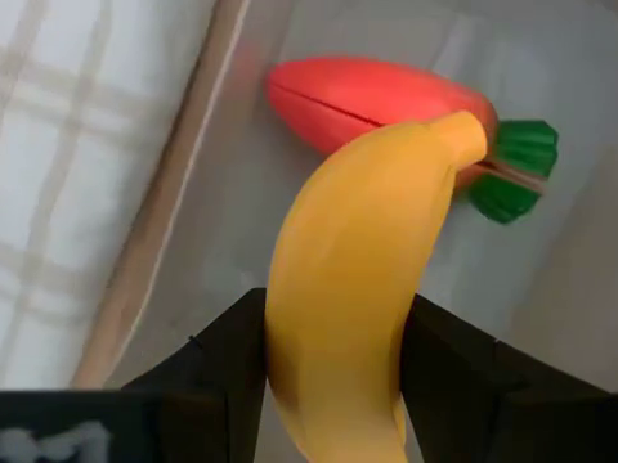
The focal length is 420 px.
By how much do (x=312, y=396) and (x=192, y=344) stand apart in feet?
0.083

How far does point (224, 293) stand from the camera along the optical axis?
16.0 cm

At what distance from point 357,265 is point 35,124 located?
0.115 m

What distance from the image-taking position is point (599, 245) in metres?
0.162

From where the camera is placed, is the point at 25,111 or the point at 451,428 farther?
the point at 25,111

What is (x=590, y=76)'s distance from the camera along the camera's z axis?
0.149 metres

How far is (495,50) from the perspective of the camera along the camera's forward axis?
0.147m

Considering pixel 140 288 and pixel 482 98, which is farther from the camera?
pixel 140 288

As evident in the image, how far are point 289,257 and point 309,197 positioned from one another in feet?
0.038

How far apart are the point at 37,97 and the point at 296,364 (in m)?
0.116

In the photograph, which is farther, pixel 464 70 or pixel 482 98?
pixel 464 70

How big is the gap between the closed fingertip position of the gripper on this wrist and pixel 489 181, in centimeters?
5.9

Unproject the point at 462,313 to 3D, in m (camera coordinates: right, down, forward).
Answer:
(0.060, 0.032, 0.165)

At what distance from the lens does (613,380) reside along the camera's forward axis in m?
0.174

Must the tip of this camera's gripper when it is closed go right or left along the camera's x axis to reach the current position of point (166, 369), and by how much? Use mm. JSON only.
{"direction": "left", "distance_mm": 26}

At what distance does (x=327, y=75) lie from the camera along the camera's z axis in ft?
0.386

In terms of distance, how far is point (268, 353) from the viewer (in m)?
0.083

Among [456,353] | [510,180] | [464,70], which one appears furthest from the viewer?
[464,70]

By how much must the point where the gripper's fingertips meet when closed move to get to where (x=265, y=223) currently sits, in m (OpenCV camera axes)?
(-0.021, -0.022, 0.046)

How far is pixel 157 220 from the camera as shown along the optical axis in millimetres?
147

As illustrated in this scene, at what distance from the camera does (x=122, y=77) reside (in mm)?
126

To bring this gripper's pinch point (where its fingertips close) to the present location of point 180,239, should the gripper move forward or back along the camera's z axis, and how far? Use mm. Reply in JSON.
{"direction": "forward", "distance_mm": 41}

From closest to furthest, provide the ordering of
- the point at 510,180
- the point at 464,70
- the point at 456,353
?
the point at 456,353
the point at 510,180
the point at 464,70

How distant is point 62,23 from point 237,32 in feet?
0.172

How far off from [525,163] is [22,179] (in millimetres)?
153

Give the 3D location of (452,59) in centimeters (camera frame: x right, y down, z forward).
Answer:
(5.0, -6.0, 14.7)

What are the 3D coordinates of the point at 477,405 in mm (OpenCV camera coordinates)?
(26, 27, 65)
